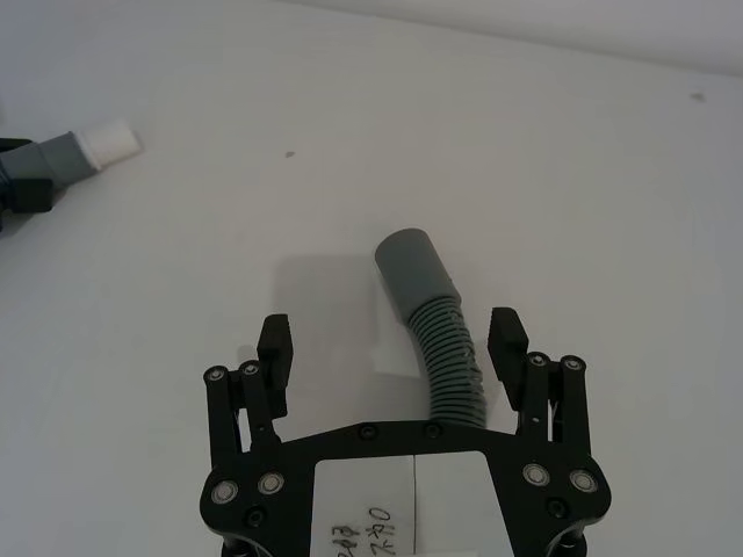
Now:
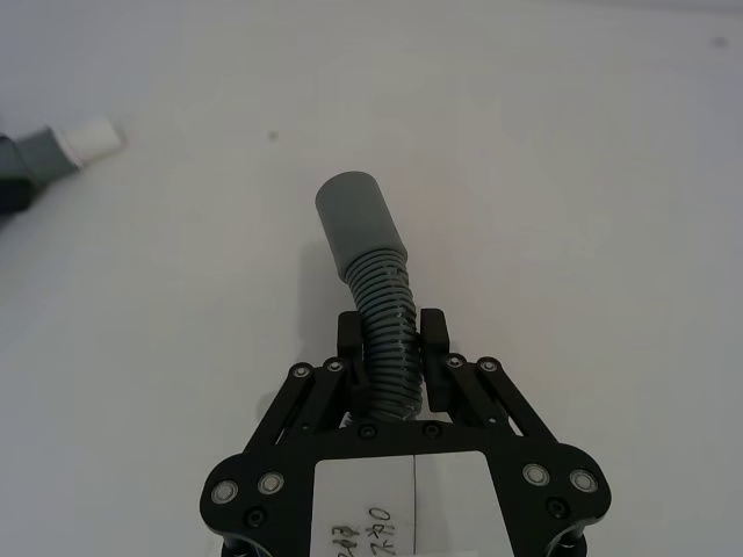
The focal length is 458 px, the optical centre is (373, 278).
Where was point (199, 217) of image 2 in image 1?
[238, 249]
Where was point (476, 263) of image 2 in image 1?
[481, 315]
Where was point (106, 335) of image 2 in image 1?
[147, 347]
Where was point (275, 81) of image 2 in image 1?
[314, 136]
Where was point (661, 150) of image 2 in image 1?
[641, 232]
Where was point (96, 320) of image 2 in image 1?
[139, 333]
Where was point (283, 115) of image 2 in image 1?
[319, 166]
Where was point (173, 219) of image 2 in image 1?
[215, 249]
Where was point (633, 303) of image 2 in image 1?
[611, 361]
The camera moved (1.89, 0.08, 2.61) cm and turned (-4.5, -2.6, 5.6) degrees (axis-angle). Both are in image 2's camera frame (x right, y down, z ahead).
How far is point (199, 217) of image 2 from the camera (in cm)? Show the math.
Same point in image 1: (238, 249)
Lens distortion: small
With the camera's turn undone = (238, 249) rotated by (4.5, 2.6, -5.6) degrees = (256, 226)
Disparity in x = 256 - 199 = 57 px
Pixels from centre = 256 - 373 = -117 px
Depth = (focal length * move right - pixels from centre * move ahead) / disparity = (458 * 1.89 - (-117) * 2.61) / 57 = (865.62 - (-305.37)) / 57 = 1170.99 / 57 = 20.5 cm
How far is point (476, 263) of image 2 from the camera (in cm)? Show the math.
Same point in image 1: (481, 315)
Lens distortion: small
With the camera's turn undone = (481, 315) rotated by (4.5, 2.6, -5.6) degrees = (504, 267)
Disparity in x = 504 - 476 = 28 px
Pixels from centre = 504 - 373 = 131 px
Depth = (focal length * move right - pixels from centre * move ahead) / disparity = (458 * 1.89 - 131 * 2.61) / 28 = (865.62 - 341.91) / 28 = 523.71 / 28 = 18.7 cm
